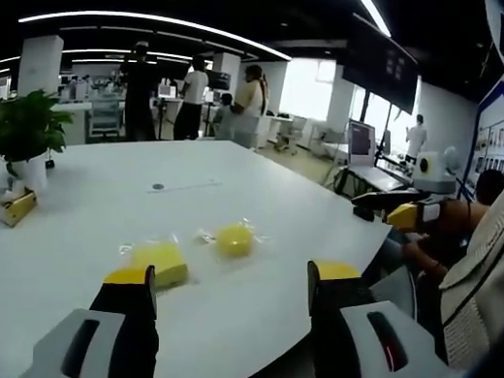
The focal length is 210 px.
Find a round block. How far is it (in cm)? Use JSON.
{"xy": [235, 239], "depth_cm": 43.2}
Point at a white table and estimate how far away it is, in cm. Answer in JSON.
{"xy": [62, 229], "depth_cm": 36.4}
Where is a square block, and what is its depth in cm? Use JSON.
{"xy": [160, 259], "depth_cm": 33.1}
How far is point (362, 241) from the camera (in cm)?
52.4
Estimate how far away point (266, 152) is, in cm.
460.7
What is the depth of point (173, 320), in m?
0.257
